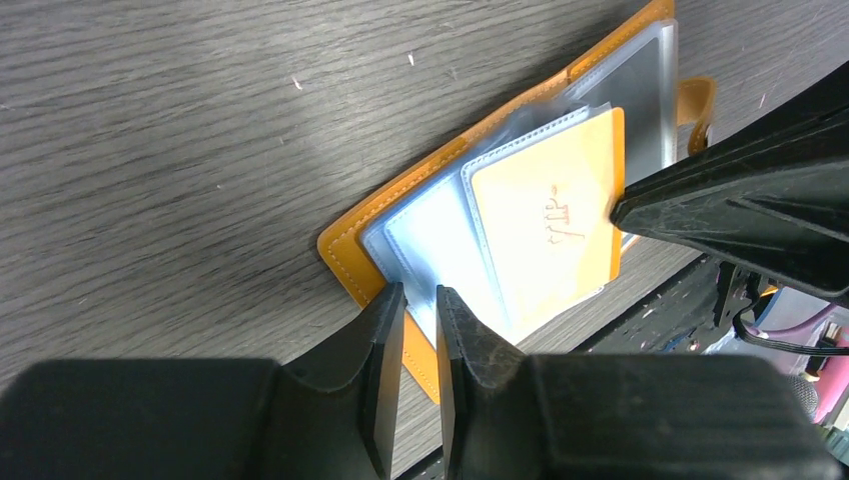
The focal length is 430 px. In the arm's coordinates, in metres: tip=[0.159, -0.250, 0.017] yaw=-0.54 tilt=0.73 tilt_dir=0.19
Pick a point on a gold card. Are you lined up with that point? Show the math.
Gold card: at (550, 190)
Going straight down, the gripper lands at: (415, 294)
Offset right in the image ≈ 0.045 m
Offset up in the image ≈ 0.033 m
Image right, in the arm's axes = (cos(yaw), sin(yaw)) = (cos(-0.54), sin(-0.54)) = (0.858, -0.514)
Image up, in the arm's axes = (-sin(yaw), cos(yaw)) = (0.514, 0.858)
Move = offset right × image right + offset up × image up = 0.045 × (0.858, -0.514) + 0.033 × (0.514, 0.858) = (0.056, 0.005) m
Target = tip + move = (0.159, -0.250) + (0.056, 0.005) = (0.215, -0.245) m
Length of the move = √(0.056² + 0.005²) = 0.056 m
Lined up (within 0.02 m)? 0.056 ≥ 0.02, so no
